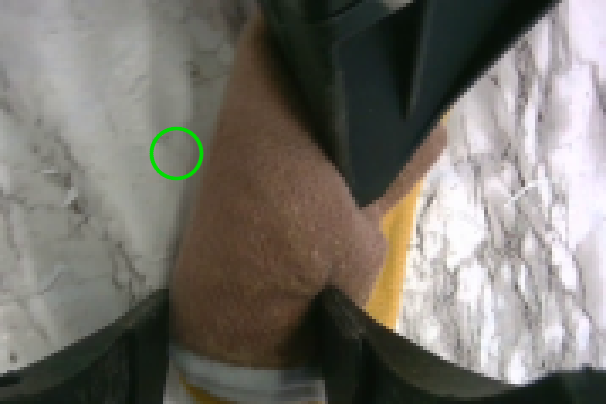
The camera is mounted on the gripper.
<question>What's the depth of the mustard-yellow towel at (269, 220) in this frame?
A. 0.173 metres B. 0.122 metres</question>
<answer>B</answer>
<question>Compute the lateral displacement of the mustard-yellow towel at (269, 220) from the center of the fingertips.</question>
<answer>0.008 metres to the right.</answer>
